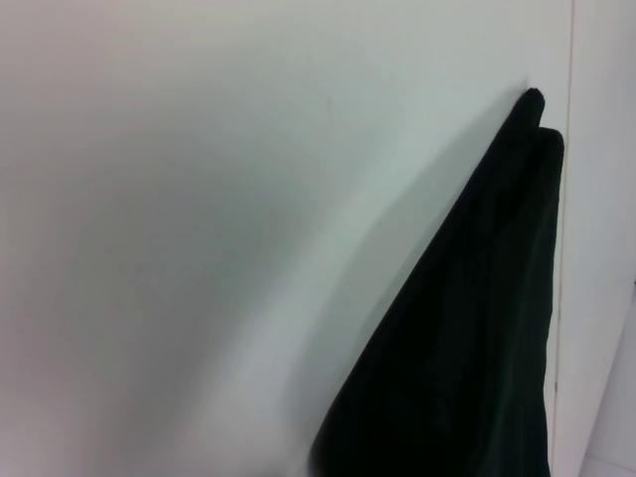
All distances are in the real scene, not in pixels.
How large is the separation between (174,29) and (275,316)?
0.250 feet

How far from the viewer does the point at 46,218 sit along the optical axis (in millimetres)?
97

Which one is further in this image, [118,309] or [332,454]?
[332,454]

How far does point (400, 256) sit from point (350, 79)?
3.00 inches

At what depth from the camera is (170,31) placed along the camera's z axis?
11.1 centimetres

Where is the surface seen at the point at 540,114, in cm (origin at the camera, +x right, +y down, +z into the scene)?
(11.8, -6.6, 31.6)

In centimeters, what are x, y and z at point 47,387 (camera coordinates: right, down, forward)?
(-4.4, 2.4, 10.2)

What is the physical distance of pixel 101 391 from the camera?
0.113 m

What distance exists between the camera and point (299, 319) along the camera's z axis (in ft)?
0.550

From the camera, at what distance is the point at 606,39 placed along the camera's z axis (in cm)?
47.4

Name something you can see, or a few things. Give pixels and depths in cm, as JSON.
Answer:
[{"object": "shirt", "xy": [467, 348], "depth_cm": 20.6}]

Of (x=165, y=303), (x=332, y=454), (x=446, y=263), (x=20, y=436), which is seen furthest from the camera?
(x=446, y=263)

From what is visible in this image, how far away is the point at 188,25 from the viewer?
114 millimetres

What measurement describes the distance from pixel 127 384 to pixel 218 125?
55 mm

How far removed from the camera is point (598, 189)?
58.7cm

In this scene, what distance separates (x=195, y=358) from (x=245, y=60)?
66mm

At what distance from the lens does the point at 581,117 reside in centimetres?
45.0

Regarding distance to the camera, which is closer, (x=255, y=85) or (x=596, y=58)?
(x=255, y=85)
